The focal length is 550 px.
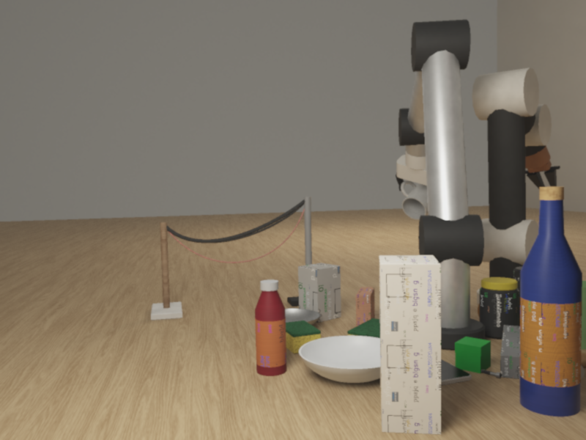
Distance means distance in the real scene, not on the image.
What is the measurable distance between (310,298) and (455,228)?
37.9 cm

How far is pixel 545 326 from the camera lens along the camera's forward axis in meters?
0.721

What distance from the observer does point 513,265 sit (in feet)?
4.277

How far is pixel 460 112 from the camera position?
1.086 m

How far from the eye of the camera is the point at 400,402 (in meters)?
0.684

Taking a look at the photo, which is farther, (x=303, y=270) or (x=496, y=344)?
(x=303, y=270)

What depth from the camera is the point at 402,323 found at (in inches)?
26.63

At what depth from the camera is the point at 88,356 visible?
40.39 inches

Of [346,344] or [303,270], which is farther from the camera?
[303,270]

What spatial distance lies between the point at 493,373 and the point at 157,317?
75.6cm

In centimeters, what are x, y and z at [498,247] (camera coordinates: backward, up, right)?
(-130.4, -6.5, 48.7)

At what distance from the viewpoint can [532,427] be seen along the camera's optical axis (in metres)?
0.696

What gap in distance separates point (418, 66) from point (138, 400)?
2.702 ft

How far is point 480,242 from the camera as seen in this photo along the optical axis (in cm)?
100.1

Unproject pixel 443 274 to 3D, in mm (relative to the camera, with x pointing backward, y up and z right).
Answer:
(-1028, -102, 281)

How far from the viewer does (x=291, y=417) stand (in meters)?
0.740

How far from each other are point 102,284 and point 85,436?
1125 millimetres

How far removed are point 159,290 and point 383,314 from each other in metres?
1.098

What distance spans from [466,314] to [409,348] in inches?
15.91

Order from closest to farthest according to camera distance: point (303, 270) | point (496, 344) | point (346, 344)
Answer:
point (346, 344) → point (496, 344) → point (303, 270)

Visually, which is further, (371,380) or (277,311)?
(277,311)

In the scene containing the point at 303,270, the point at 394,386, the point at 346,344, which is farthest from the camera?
the point at 303,270

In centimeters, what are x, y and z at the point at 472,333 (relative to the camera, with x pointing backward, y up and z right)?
(-100.8, -20.7, 32.8)
